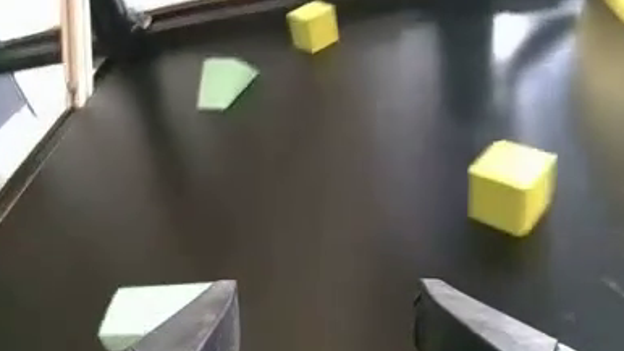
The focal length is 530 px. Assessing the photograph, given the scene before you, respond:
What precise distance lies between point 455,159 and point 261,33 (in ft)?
0.911

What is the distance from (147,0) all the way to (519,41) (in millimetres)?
378

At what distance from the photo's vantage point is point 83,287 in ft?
0.949

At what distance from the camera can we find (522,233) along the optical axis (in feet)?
0.847

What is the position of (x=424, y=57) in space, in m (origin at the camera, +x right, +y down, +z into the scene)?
(0.087, -0.091, 0.423)

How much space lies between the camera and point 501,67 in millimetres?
390

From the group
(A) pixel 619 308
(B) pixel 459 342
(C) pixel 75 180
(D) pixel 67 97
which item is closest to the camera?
(B) pixel 459 342

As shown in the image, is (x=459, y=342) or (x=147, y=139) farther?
(x=147, y=139)

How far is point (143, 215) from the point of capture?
1.086 feet

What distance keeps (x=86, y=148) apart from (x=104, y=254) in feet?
0.458

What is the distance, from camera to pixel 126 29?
0.540 meters

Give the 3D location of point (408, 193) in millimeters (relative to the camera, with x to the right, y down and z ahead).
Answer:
(54, 11, 301)

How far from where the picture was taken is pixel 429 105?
0.368 metres

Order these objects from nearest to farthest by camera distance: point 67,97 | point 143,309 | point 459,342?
point 459,342
point 143,309
point 67,97

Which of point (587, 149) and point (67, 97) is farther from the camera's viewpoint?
point (67, 97)

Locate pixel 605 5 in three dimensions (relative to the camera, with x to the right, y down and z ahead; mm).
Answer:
(227, -131, 431)

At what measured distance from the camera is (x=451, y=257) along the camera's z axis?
258 millimetres

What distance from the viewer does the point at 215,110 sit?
42.1 cm

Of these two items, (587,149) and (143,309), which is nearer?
(143,309)

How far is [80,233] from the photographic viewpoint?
32.8 cm

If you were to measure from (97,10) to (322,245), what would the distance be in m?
0.387

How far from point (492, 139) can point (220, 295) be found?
0.870 ft

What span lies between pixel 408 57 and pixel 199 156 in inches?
7.20
